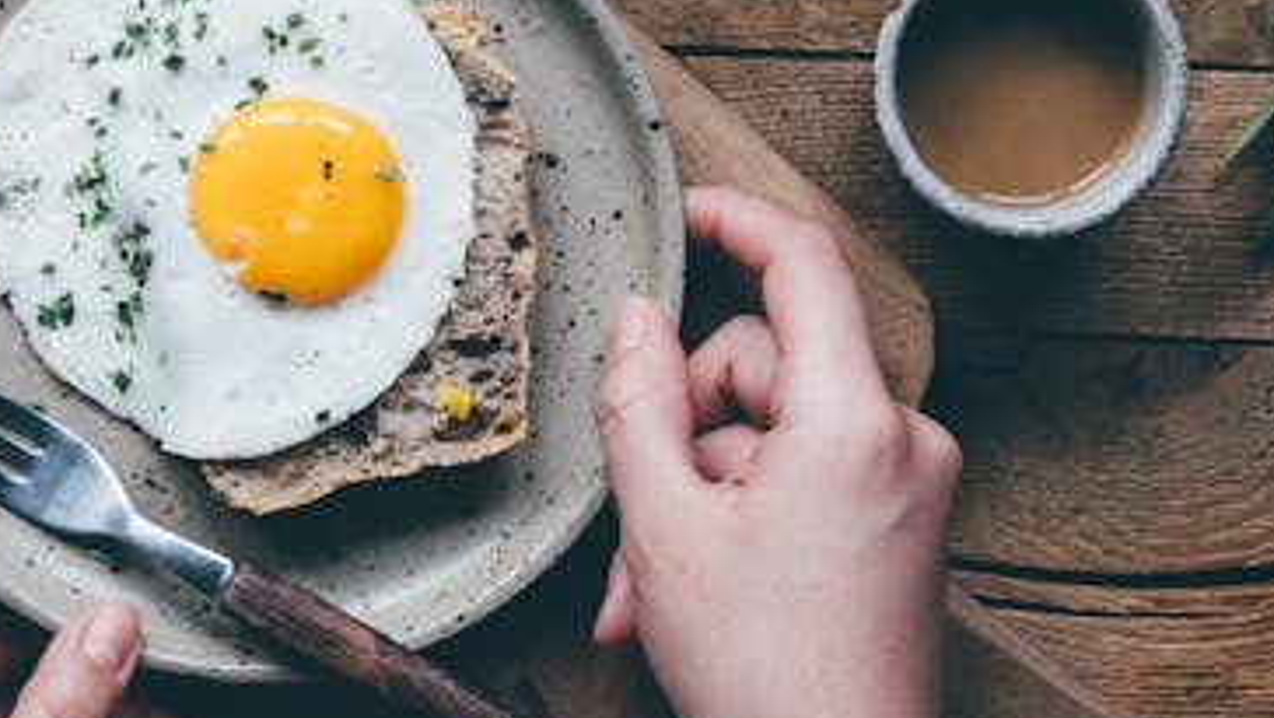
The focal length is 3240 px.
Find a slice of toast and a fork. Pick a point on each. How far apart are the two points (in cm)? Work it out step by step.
Slice of toast: at (467, 337), depth ≈ 77.9 cm
Fork: at (225, 579), depth ≈ 77.0 cm
Offset in the image plane ≈ 8.1 cm
Depth offset = 77.9 - 77.0 = 0.9 cm
Straight-line distance = √(offset in the image plane² + depth offset²) = √(8.1² + 0.9²) = 8.1 cm
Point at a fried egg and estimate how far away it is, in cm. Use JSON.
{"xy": [218, 176], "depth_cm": 76.9}
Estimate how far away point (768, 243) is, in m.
0.78
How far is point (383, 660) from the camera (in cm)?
76.7
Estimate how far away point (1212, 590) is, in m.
0.83
